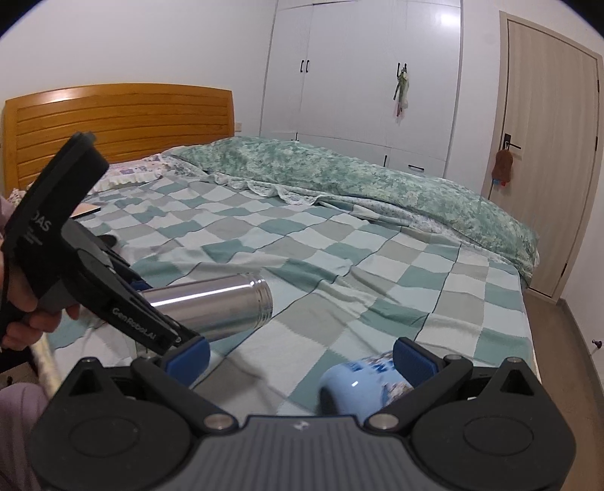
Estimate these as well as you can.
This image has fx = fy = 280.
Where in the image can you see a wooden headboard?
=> (121, 121)
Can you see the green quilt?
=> yes
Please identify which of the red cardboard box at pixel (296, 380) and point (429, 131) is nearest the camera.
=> I can't see the red cardboard box here.
